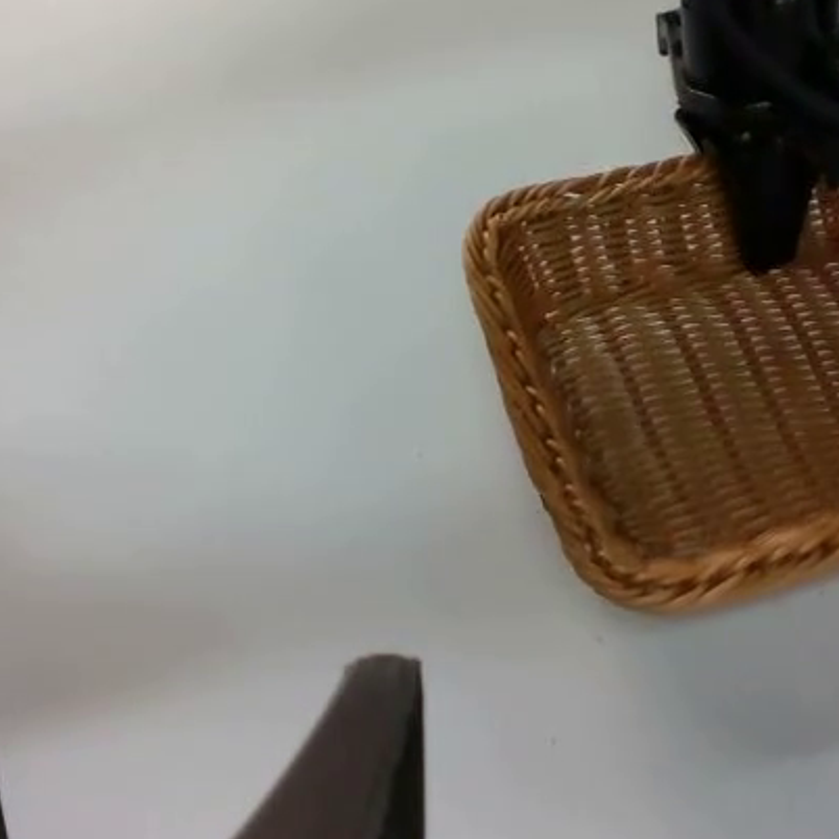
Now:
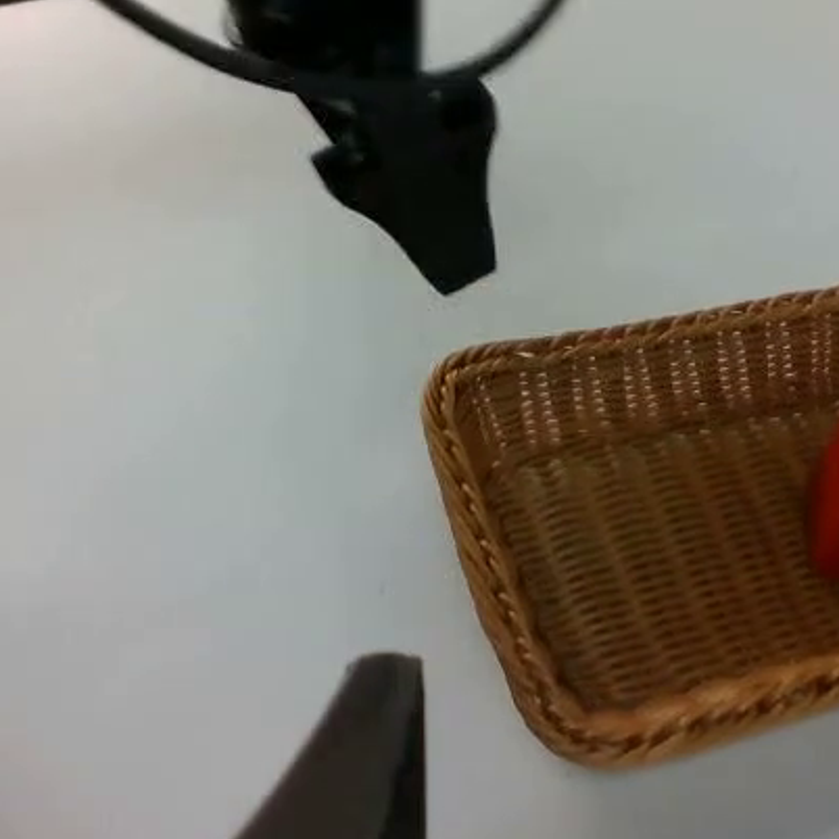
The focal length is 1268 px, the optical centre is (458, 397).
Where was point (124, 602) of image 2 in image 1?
[171, 439]
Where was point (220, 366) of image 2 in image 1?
[267, 210]
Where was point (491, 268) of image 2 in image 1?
moved
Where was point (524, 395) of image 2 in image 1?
[575, 240]
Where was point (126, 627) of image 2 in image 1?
[173, 464]
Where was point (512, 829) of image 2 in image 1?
[552, 673]
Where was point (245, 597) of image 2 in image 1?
[291, 440]
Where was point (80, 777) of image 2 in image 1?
[128, 606]
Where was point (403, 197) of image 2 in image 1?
moved
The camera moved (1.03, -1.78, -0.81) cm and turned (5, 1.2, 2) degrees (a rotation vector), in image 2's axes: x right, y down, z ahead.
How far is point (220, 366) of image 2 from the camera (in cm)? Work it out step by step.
Match in image 1: (267, 210)
Lens distortion: small
Without the rotation = (267, 210) rotated by (-5, -1.2, -2) degrees = (237, 329)
Disparity in y = 329 - 366 = -37 px
Pixels from centre = 329 - 397 = -68 px
Depth = (focal length * move down - pixels from centre * move ahead) / disparity = (1268 * (-1.78) - (-68) * (-0.81)) / (-37) = (-2257.04 - 55.08) / (-37) = -2312.12 / (-37) = 62.5 cm
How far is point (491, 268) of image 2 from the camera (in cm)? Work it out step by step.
Match in image 1: it moved, so can't triangulate
Estimated depth ~ 40.4 cm
